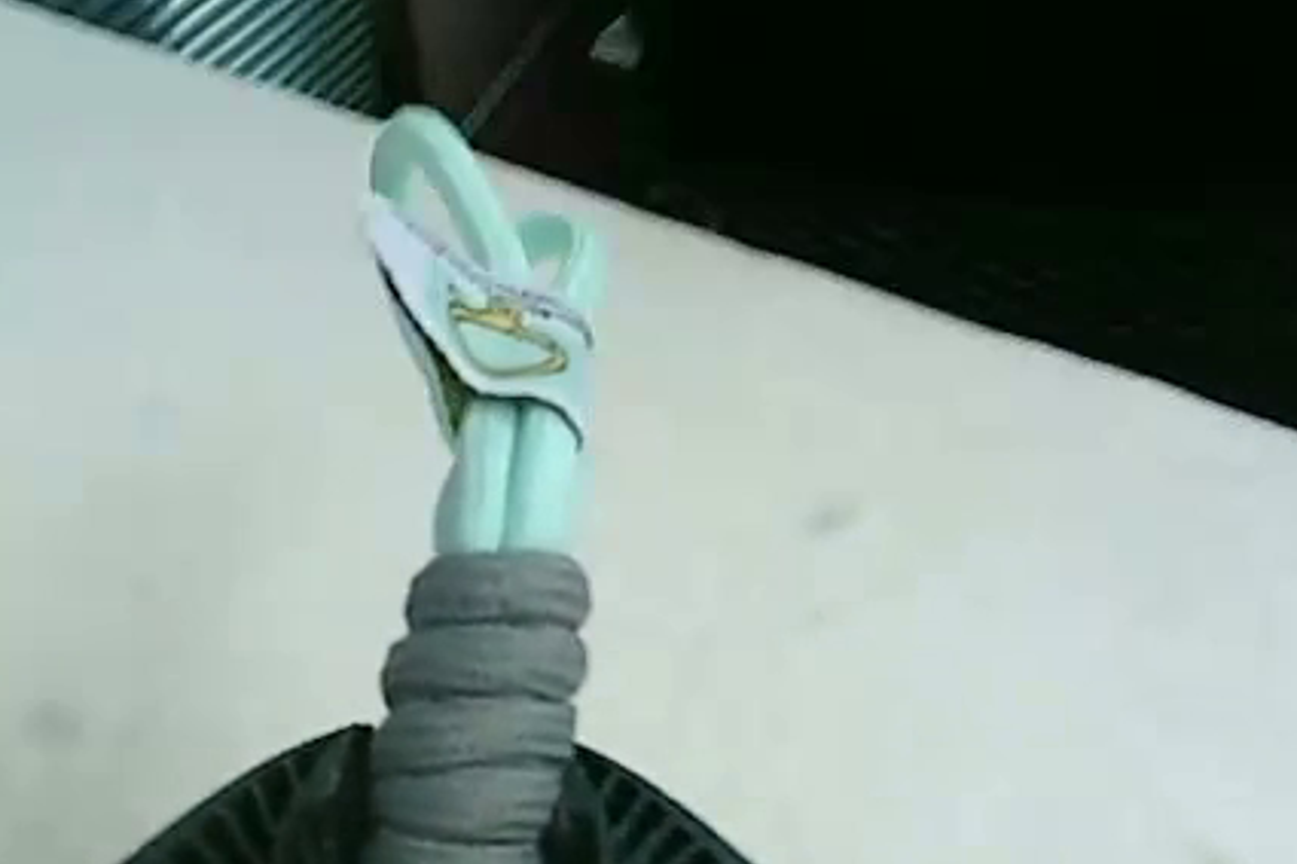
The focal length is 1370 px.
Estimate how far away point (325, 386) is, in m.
0.43
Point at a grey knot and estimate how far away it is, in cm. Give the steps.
Pixel: (477, 737)
Endpoints: (374, 770), (557, 799)
Size in the image = sqrt((557 - 374)^2 + (799 - 770)^2) = 185 px
Actual size ≈ 1.8 cm
Depth = focal length * actual size / size in the image = 1370 * 1.8 / 185 = 13.3 cm
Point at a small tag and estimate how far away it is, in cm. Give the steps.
Pixel: (489, 337)
Endpoints: (416, 342), (543, 291)
Size in the image = sqrt((543 - 416)^2 + (342 - 291)^2) = 137 px
Actual size ≈ 1.5 cm
Depth = focal length * actual size / size in the image = 1370 * 1.5 / 137 = 15.0 cm
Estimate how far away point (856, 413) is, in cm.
42.5
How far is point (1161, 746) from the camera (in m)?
0.36
